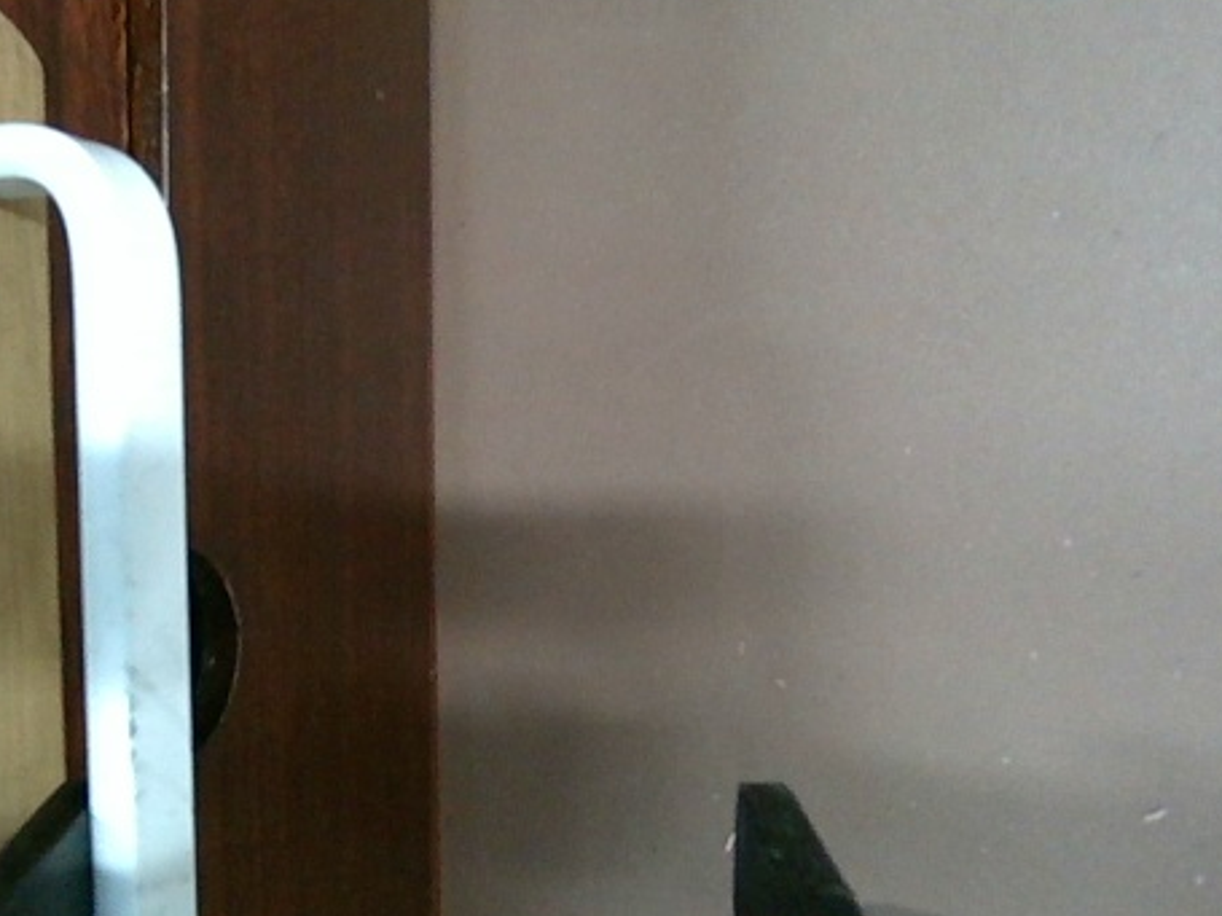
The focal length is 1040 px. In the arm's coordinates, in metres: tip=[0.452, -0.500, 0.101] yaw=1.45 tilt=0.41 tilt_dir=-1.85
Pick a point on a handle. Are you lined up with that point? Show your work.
Handle: at (141, 592)
Spot straight below the gripper: (628, 674)
Offset right in the picture ≈ -0.016 m
Offset up in the picture ≈ 0.045 m
Picture right, in the arm's axes = (cos(yaw), sin(yaw)) = (cos(1.45), sin(1.45)) = (0.121, 0.993)
Picture up, in the arm's axes = (-sin(yaw), cos(yaw)) = (-0.993, 0.121)
Move = offset right × picture right + offset up × picture up = -0.016 × (0.121, 0.993) + 0.045 × (-0.993, 0.121) = (-0.047, -0.010) m
Target = tip + move = (0.452, -0.500) + (-0.047, -0.010) = (0.405, -0.510) m
Length of the move = √((-0.047)² + (-0.010)²) = 0.048 m
Lined up (within 0.02 m)? 0.048 ≥ 0.02, so no
